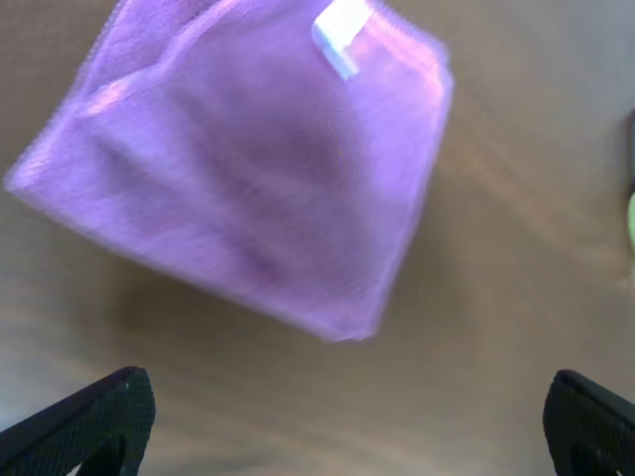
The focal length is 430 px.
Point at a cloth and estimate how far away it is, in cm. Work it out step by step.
Pixel: (233, 164)
Endpoints: (86, 61), (423, 199)
Span in the image = sqrt((423 - 86)^2 + (199 - 61)^2) = 364 px
Real span: about 15.8 cm
Depth = focal length * real span / span in the image = 430 * 15.8 / 364 = 18.7 cm
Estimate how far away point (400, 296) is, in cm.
23.4
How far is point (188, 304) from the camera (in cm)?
17.2
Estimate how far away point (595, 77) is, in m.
0.386
